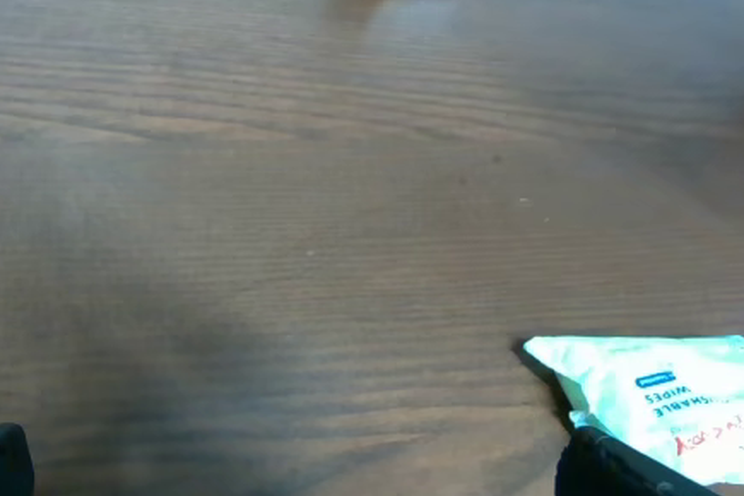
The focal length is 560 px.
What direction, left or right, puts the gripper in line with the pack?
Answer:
right
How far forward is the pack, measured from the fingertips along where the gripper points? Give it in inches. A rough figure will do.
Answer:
about 4 inches
